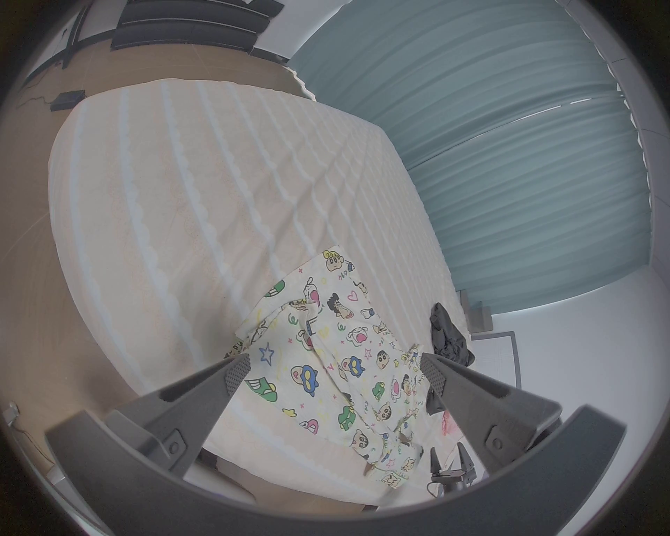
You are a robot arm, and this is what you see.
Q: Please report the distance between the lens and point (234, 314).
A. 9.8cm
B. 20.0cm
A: B
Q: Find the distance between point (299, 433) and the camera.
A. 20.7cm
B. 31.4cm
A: A
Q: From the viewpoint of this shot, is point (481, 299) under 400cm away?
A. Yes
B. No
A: A
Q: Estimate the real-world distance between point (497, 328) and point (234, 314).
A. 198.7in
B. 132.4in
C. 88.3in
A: C
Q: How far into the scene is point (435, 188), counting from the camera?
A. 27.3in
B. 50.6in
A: B
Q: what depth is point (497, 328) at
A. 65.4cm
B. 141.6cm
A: B
